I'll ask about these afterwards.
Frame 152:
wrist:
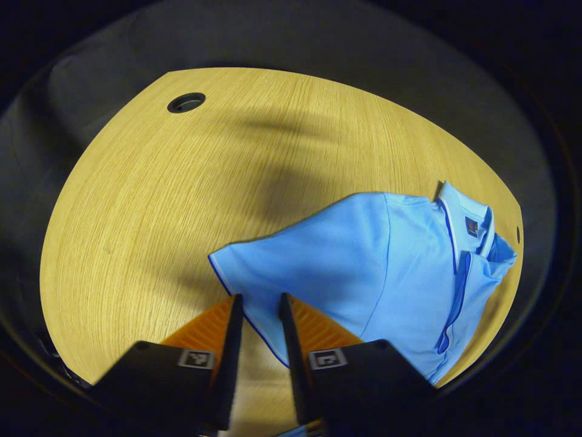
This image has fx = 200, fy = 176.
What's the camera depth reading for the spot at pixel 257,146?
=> ~0.184 meters.
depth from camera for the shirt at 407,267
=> ~0.162 meters.
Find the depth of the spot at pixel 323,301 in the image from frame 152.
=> ~0.143 meters.
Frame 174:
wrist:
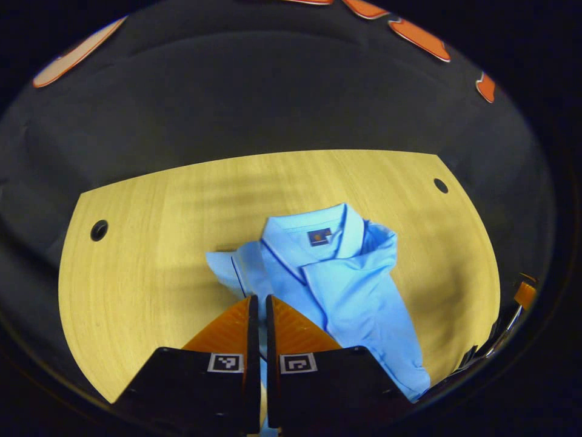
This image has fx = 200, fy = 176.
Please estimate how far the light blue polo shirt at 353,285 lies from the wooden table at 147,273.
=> ~0.318 meters.
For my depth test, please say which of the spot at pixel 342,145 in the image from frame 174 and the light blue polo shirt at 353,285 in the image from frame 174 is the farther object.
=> The spot at pixel 342,145 in the image from frame 174.
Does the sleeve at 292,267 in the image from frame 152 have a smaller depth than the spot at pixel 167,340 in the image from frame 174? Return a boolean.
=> True
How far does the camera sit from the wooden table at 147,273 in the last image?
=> ~0.241 meters.
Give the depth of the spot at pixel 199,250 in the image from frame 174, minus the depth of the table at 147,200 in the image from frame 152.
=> 0.128 meters.
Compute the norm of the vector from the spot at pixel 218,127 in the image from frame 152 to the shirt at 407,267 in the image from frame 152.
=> ~0.262 meters.
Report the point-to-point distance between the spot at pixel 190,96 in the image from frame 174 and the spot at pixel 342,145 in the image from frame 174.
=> ~0.338 meters.
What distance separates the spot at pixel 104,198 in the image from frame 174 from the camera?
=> ~0.303 meters.
